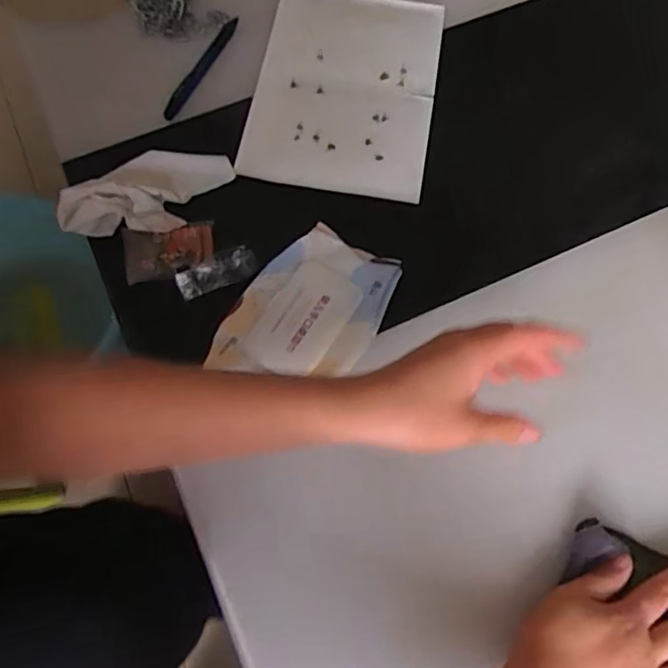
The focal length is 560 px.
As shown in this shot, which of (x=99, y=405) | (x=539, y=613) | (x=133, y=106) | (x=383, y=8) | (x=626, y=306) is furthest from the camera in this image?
(x=133, y=106)

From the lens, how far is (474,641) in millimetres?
372

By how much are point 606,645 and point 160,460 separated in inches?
11.74

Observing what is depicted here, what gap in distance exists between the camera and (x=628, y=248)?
1.609 ft

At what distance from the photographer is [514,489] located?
40.1 centimetres

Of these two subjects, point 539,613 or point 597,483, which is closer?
point 539,613

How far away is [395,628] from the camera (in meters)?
0.389

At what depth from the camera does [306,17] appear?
597 millimetres

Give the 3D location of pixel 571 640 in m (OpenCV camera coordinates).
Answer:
(0.148, 0.191, 0.340)

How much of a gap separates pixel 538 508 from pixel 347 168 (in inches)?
13.22

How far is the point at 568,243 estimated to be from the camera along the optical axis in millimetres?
494

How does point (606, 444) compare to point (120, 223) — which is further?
point (120, 223)

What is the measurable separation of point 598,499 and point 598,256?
21.1 centimetres

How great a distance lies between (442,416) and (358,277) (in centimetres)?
18.2

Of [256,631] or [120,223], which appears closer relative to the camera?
[256,631]

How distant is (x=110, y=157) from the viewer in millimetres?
531

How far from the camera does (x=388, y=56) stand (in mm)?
567

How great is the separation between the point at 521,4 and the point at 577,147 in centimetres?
18.6

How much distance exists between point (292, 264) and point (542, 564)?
0.295 metres

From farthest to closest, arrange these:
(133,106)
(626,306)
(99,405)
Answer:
(133,106) > (626,306) > (99,405)

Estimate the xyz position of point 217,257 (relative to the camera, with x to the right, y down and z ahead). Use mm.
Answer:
(-98, -63, 471)

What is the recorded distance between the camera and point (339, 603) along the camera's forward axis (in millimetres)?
401

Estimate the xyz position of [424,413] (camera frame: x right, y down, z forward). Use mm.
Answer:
(49, 44, 303)
